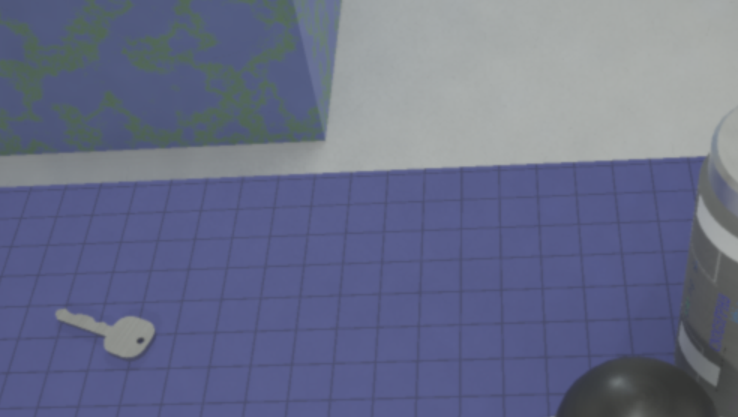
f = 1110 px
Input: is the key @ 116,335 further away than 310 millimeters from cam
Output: yes
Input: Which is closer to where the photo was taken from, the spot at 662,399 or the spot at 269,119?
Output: spot at 662,399
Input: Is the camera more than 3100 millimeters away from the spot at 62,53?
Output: no
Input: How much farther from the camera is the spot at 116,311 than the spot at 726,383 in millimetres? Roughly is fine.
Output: 111
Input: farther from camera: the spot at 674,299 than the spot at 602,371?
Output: yes
